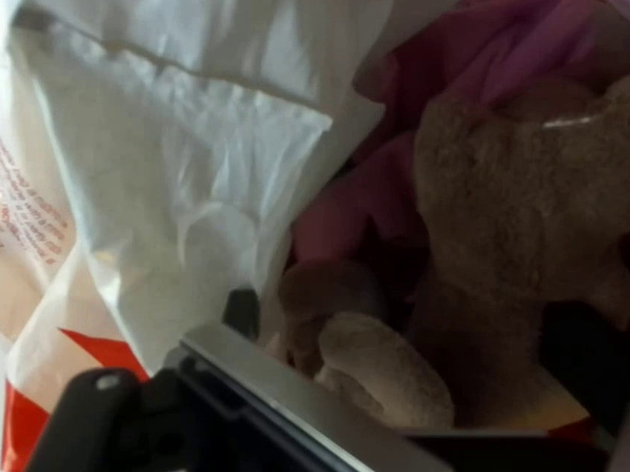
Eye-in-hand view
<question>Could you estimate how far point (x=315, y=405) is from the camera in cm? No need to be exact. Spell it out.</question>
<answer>Nine centimetres.</answer>
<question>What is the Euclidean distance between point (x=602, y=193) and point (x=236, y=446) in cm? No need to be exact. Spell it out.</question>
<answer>Ten centimetres.</answer>
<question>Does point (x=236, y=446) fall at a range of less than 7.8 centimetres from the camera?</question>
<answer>No.</answer>
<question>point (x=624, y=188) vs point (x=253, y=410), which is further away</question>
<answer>Point (x=624, y=188).</answer>
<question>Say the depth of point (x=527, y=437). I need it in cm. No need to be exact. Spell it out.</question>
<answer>Nine centimetres.</answer>
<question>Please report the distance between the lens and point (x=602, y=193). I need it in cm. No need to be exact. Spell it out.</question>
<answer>Thirteen centimetres.</answer>
